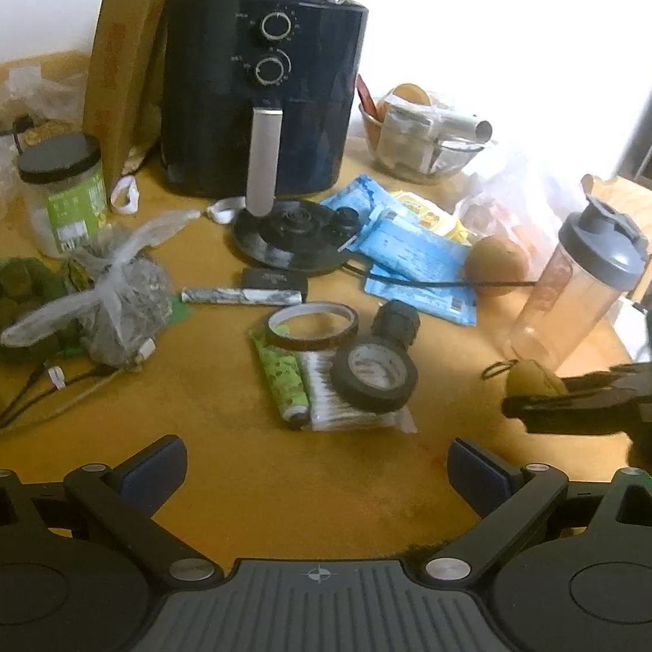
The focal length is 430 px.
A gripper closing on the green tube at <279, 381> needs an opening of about 2.6 cm.
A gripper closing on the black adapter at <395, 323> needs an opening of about 3.5 cm.
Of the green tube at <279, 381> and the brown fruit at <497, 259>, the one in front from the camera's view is the green tube.
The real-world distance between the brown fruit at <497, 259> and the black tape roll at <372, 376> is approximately 18.4 cm.
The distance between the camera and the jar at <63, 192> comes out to 29.0 cm.
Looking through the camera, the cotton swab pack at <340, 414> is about 28.1 cm away.
